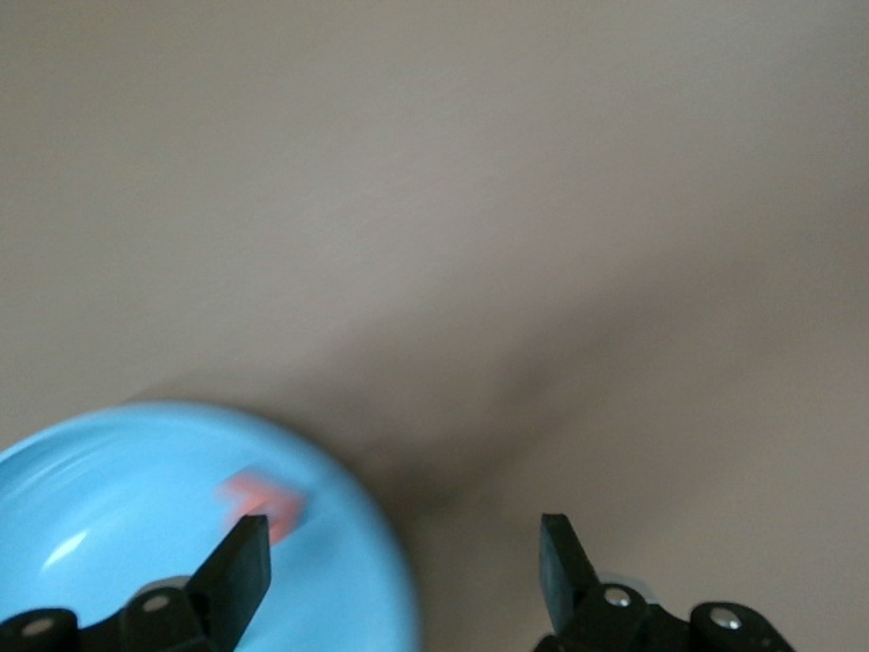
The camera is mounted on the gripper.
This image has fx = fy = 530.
In the pointing direction, the distance still to close between the jaws and the blue plate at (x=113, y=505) is 56 mm.
The lateral shift required before the jaws line up with the blue plate is 128 mm to the left.
